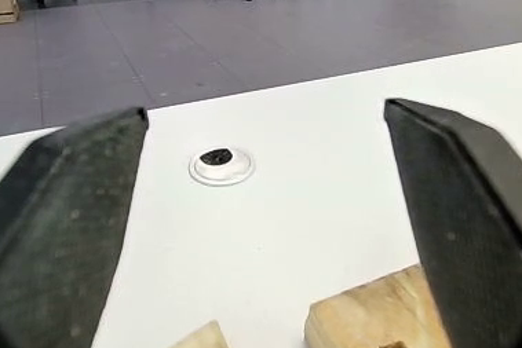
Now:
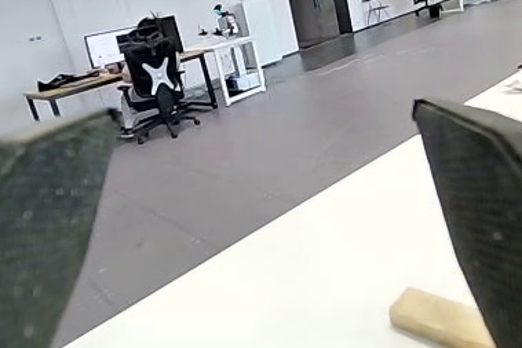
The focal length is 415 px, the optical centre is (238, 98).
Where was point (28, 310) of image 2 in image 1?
on the gripper
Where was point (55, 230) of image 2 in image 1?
on the gripper
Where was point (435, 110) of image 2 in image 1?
on the gripper
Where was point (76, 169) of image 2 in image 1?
on the gripper
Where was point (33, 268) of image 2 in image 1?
on the gripper
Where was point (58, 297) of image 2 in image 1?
on the gripper
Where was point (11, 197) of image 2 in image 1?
on the gripper
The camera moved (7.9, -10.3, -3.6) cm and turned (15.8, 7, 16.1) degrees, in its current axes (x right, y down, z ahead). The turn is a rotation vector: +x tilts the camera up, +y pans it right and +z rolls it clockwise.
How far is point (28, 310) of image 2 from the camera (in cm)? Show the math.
Same point in image 1: it moves with the camera, so can't triangulate
Depth ≈ 6.3 cm
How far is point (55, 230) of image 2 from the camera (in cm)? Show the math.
Same point in image 1: it moves with the camera, so can't triangulate
Depth ≈ 7.0 cm
